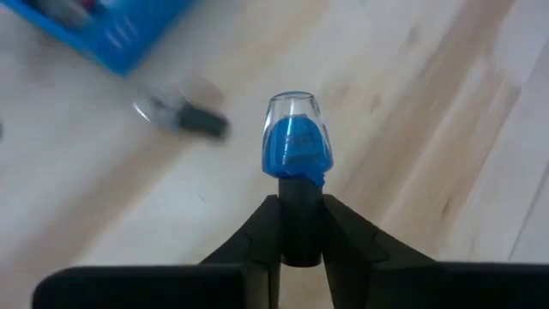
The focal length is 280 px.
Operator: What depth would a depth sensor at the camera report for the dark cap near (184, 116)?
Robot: 18.3 cm.
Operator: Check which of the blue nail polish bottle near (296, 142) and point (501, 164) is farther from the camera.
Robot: Point (501, 164).
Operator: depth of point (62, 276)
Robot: 3.5 cm.
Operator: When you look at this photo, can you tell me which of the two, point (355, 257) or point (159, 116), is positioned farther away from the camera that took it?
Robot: Point (159, 116).
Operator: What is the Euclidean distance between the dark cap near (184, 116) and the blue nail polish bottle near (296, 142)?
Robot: 11.3 cm.
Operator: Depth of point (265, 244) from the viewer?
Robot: 6.7 cm.
